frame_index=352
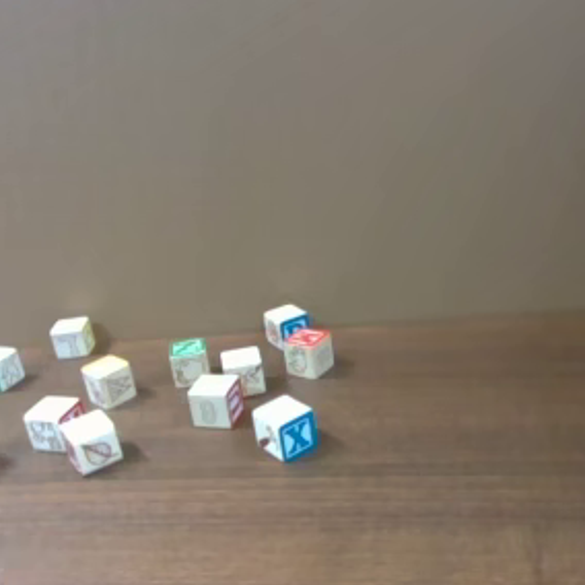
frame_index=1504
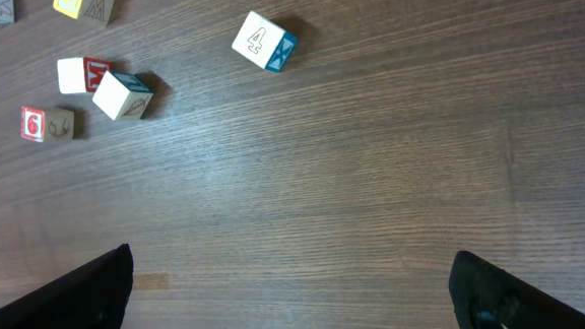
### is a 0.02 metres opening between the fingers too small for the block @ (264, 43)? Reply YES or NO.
YES

